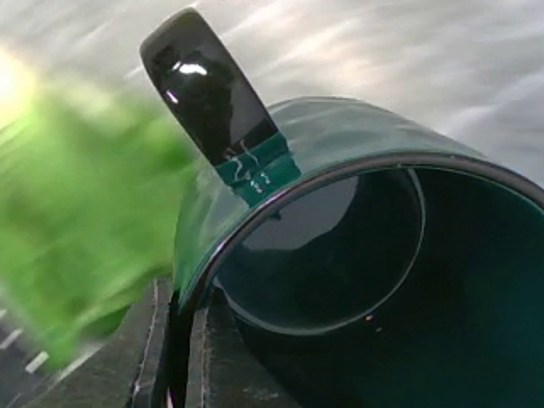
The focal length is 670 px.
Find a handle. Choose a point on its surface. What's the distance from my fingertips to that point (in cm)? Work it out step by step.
Where the fingertips would meet: pixel (185, 301), depth ≈ 14.9 cm
Handle: pixel (194, 73), depth ≈ 13.2 cm
Ahead = object depth − fingertip depth = 13.2 − 14.9 = -1.7 cm
Right of the fingertips ≈ 0.2 cm
Down from the fingertips ≈ -4.7 cm
Total distance = √(ahead² + right² + down²) = √((-1.7)² + 0.2² + (-4.7)²) = 5.0 cm
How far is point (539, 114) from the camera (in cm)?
32.3
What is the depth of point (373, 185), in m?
0.203
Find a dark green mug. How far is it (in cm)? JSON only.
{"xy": [405, 280], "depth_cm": 20.3}
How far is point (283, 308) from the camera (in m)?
0.207
